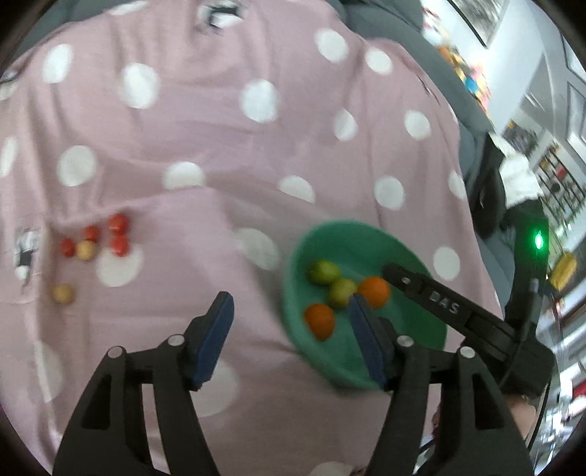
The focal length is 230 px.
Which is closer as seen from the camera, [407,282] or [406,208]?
[407,282]

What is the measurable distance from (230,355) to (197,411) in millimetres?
70

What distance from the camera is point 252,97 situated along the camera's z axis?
29.9cm

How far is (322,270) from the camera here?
0.274 m

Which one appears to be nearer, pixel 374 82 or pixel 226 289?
pixel 226 289

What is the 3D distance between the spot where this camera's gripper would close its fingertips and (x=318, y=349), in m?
0.061

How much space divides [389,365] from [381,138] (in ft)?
1.546

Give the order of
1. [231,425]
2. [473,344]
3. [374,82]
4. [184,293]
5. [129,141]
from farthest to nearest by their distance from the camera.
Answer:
[374,82]
[129,141]
[184,293]
[231,425]
[473,344]

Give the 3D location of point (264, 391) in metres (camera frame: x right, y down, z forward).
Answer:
(-0.025, 0.133, 0.165)

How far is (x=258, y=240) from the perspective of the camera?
11.56 inches

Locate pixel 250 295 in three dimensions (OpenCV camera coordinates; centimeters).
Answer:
(-4.4, 5.8, 22.6)

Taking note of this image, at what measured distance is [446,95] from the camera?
0.625 meters

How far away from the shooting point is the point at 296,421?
0.147m

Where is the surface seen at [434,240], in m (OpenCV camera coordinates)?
(0.295, 0.001, 0.405)

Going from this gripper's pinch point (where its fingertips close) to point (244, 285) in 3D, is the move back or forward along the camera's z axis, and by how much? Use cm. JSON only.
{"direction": "forward", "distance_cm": 10.2}

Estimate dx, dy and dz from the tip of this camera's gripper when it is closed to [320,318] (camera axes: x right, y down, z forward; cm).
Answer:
(2.8, 4.6, 9.2)

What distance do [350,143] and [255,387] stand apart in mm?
460

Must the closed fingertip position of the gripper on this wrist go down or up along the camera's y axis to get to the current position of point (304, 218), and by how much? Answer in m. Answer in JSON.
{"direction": "up", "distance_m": 0.069}

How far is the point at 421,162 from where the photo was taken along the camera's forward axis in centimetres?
41.9

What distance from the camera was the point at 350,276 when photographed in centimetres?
31.1

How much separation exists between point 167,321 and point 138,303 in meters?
0.043

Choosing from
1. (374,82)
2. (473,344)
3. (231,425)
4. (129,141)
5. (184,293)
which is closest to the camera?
(473,344)

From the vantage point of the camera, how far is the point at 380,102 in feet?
1.313

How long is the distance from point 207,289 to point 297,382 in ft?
0.468

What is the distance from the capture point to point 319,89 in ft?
1.105

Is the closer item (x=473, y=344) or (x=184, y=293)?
(x=473, y=344)

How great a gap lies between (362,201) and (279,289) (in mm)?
273
